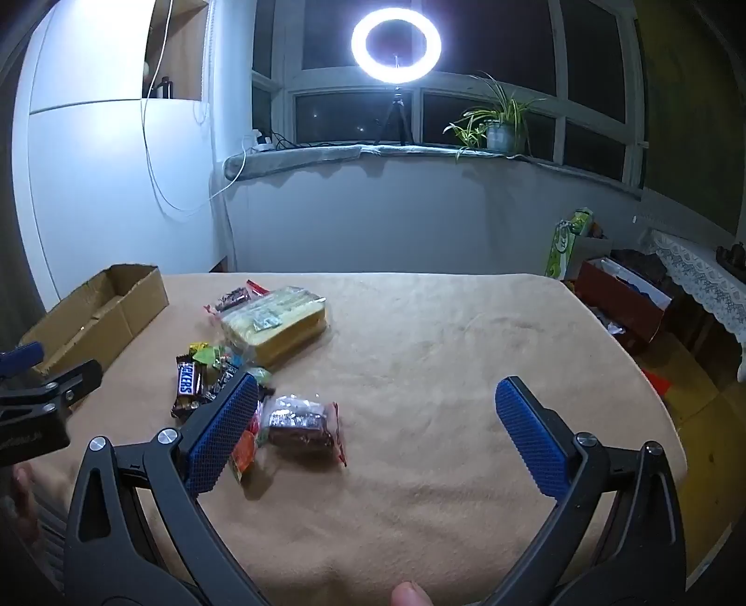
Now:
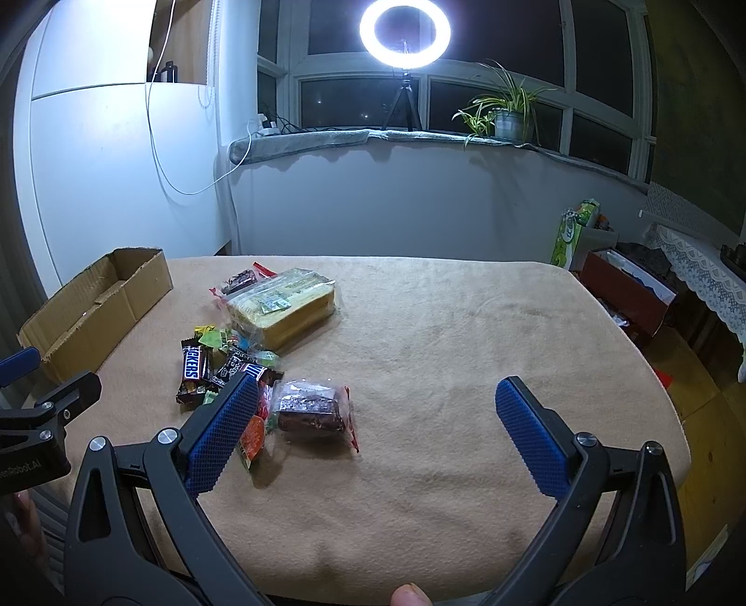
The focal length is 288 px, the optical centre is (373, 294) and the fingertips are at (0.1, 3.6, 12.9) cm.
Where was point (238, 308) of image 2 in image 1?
[231, 325]
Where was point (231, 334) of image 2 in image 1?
[224, 351]
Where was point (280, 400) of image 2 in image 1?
[270, 415]
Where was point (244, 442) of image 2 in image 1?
[235, 455]
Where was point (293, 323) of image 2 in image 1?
[284, 340]
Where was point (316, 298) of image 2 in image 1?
[307, 315]
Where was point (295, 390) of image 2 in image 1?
[285, 406]
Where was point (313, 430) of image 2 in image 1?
[302, 444]
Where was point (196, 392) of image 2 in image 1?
[190, 407]
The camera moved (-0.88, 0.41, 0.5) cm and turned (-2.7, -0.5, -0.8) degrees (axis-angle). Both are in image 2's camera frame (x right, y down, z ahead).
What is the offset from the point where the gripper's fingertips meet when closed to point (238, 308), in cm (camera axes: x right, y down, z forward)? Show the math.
Match in image 1: (231, 325)
Lens distortion: small
Corrected for the turn = (231, 325) rotated by (2.7, 0.5, 0.8) degrees = (234, 309)
Parallax in x = 234 - 238 = -4 px, too small to triangulate
Estimated depth ~ 28.4 cm
Right of the camera ~ -14.4 cm
Down from the camera ~ 1.5 cm
From the fingertips = (right, down, depth) - fingertips = (-14.4, 1.5, 28.4) - (0.1, 3.6, 12.9) = (-14.5, -2.1, 15.5) cm
Is that point where the fingertips would close? no
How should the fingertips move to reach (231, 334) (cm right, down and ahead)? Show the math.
Match in image 1: (224, 351)
Lens distortion: too large to triangulate
Estimated depth ~ 27.0 cm
Right of the camera ~ -14.8 cm
Down from the camera ~ 4.1 cm
From the fingertips = (right, down, depth) - fingertips = (-14.8, 4.1, 27.0) - (0.1, 3.6, 12.9) = (-14.9, 0.5, 14.1) cm
Is that point where the fingertips would close? no
